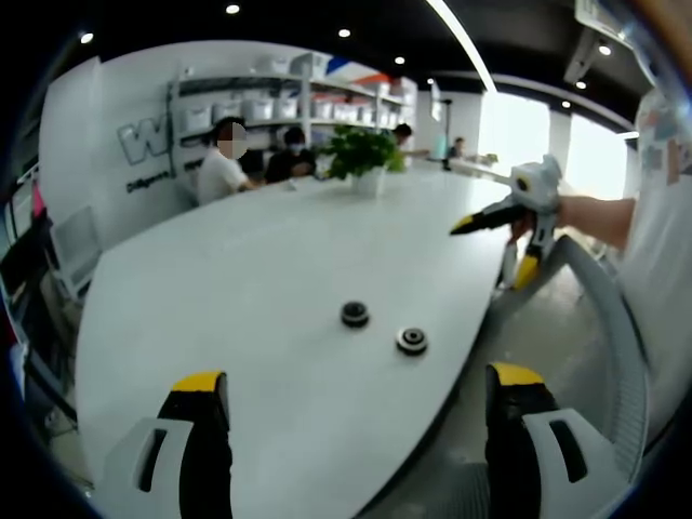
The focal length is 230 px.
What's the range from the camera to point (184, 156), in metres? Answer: Somewhere near 1.781m.
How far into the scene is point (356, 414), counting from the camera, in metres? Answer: About 0.214m.
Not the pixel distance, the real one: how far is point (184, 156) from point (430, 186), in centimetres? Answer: They're about 245.6cm apart.
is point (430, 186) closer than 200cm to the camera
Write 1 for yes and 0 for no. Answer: 1
